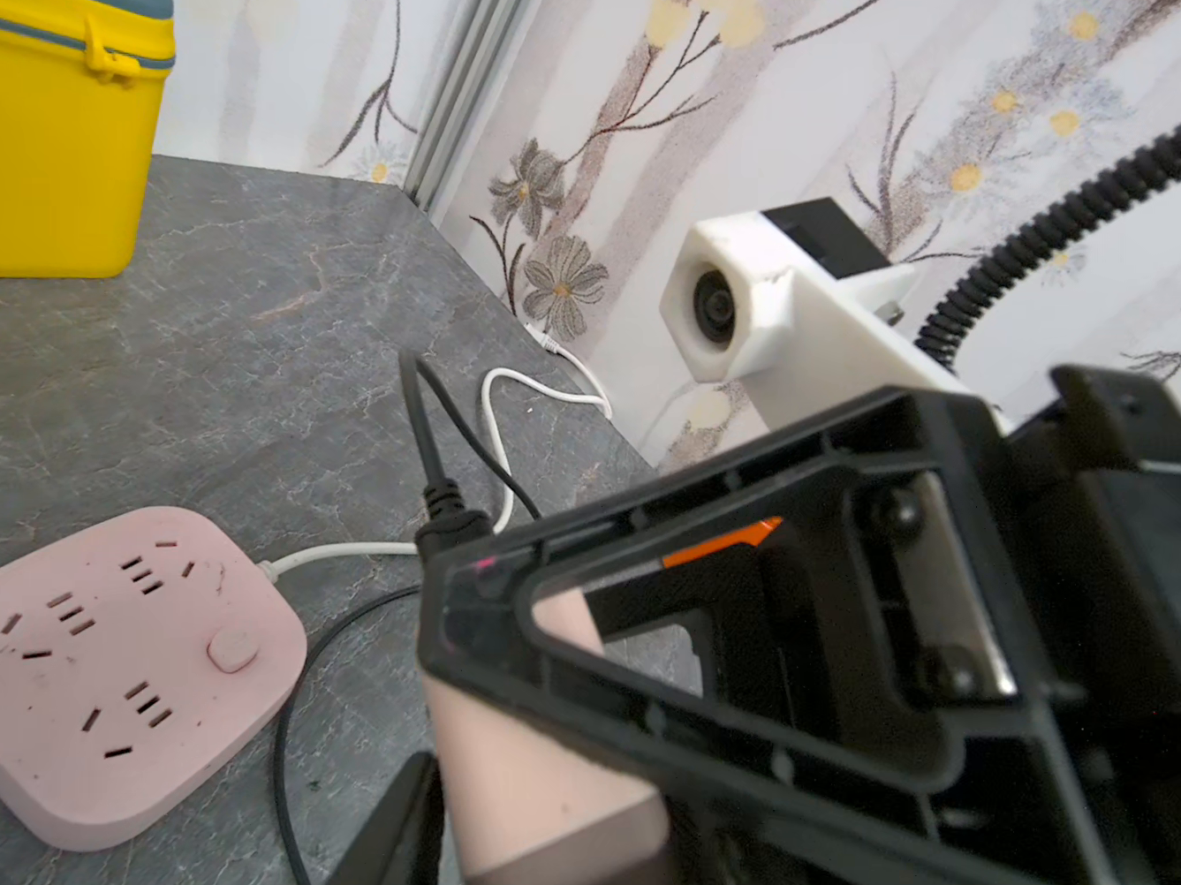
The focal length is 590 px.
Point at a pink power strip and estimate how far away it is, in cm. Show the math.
Pixel: (116, 657)
Edge pixels: (28, 555), (205, 778)
Size in pixels = sqrt((205 - 28)**2 + (778 - 555)**2) = 285 px
True size ~ 9.9 cm
Distance from the camera = focal length * true size / size in pixels = 590 * 9.9 / 285 = 20.5 cm
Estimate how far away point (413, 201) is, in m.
0.733
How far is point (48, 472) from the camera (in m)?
0.265
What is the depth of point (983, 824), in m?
0.070
